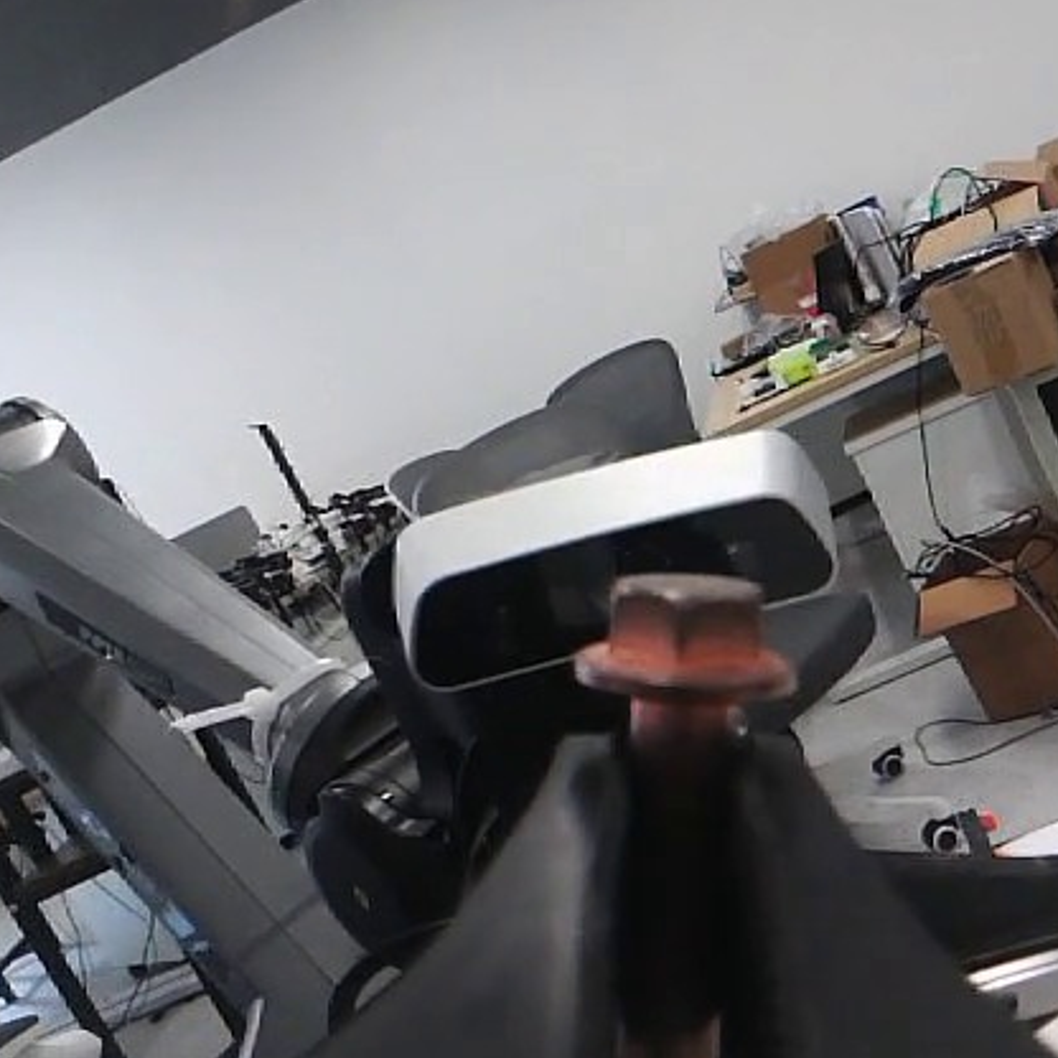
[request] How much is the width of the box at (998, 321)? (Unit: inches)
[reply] 7.3 in
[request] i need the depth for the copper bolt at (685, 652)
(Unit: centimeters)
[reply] 10.2 cm
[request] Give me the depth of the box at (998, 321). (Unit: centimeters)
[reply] 199.5 cm
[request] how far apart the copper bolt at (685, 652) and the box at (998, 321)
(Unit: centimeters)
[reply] 198.2 cm
